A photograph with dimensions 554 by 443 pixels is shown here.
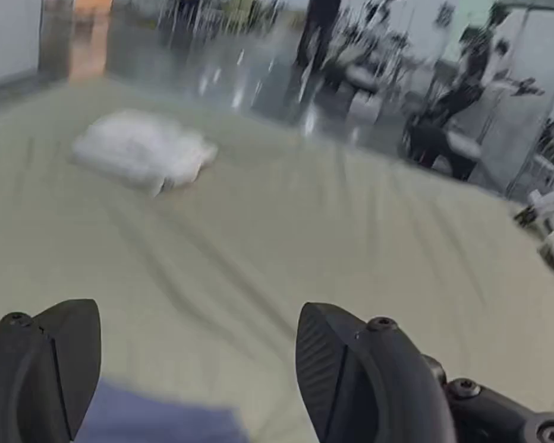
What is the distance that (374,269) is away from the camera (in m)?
0.620

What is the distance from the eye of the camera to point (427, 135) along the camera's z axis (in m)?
2.620

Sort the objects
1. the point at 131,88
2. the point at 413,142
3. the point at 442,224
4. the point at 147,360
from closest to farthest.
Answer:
the point at 147,360
the point at 442,224
the point at 131,88
the point at 413,142

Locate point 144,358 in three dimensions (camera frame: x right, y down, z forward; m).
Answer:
(-0.142, 0.162, 0.349)

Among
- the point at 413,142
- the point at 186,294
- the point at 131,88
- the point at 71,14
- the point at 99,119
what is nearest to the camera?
the point at 186,294

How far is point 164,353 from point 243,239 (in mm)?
253

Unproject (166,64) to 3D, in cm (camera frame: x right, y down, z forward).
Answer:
(-113.9, -166.2, 315.3)

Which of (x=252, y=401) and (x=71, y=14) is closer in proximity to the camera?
(x=252, y=401)

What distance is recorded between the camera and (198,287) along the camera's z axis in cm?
45.8

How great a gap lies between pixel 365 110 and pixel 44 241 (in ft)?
11.635

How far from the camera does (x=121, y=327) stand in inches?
14.47

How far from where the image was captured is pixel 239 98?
2.849 metres

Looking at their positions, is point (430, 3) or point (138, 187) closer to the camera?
point (138, 187)

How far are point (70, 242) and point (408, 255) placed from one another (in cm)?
63.3

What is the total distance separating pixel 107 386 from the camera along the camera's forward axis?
306 mm

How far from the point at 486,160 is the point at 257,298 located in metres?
3.654

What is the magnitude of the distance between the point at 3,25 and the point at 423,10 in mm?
6092

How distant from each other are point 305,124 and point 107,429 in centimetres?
270.8

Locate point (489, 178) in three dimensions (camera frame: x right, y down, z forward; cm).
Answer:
(221.8, -34.1, 309.3)

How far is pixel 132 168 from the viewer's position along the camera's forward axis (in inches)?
23.32

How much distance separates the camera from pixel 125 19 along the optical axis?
4.917 m

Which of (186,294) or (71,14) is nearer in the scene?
(186,294)

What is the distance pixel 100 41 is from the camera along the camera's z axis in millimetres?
3351
